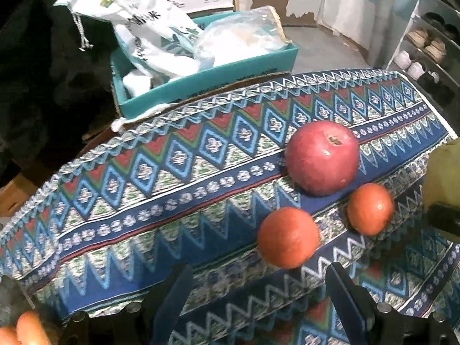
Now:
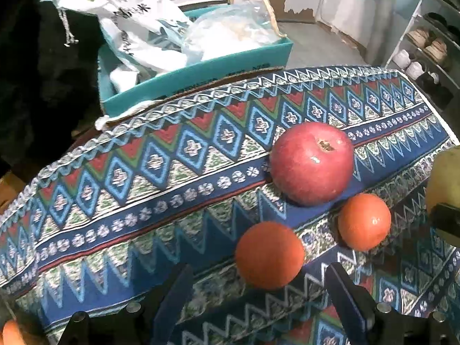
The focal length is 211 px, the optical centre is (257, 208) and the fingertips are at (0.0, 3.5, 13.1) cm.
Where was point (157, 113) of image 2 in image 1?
[179, 114]
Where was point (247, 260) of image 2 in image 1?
[267, 244]
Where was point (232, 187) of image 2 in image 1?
[251, 180]
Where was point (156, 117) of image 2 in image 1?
[179, 117]
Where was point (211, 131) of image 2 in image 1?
[230, 130]
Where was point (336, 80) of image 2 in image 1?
[340, 83]
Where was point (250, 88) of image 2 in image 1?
[264, 91]
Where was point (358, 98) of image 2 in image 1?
[361, 99]
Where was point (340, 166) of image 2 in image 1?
[348, 158]
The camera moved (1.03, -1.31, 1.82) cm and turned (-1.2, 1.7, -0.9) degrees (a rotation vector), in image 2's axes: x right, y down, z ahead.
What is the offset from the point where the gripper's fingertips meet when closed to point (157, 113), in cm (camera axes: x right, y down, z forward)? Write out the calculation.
Match in image 1: (179, 114)
Lens distortion: too large to triangulate
Estimated depth ≈ 17.4 cm
Right of the camera ≈ -9.7 cm
Down from the camera ≈ -9.2 cm
Offset = (right, down, depth) - fingertips = (-9.7, -9.2, 17.4) - (0.0, 3.5, 13.1) = (-9.7, -12.7, 4.3) cm
If I closed now, would that point be between the fingertips? no
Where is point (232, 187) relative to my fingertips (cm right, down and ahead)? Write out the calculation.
Match in image 1: (251, 180)
Lens distortion: small
With the camera's turn undone = (251, 180) rotated by (1.2, -1.7, 0.9) degrees = (245, 175)
Disparity in x = 245 - 232 = 13 px
Pixels from centre = 245 - 257 = -12 px
Depth = (focal length · move right - pixels from centre · move ahead) / disparity = (211 · 1.03 - (-12) · 1.82) / 13 = (217.33 - (-21.84)) / 13 = 239.17 / 13 = 18.4 cm
Right of the camera = (x - centre x) · depth / focal length = (232 - 257) · 18.4 / 211 = -2.2 cm
Down from the camera = (y - centre y) · depth / focal length = (187 - 208) · 18.4 / 211 = -1.8 cm
Offset = (right, down, depth) - fingertips = (-2.2, -1.8, 18.4) - (0.0, 3.5, 13.1) = (-2.2, -5.3, 5.3) cm
If I closed now, would that point be between the fingertips? no
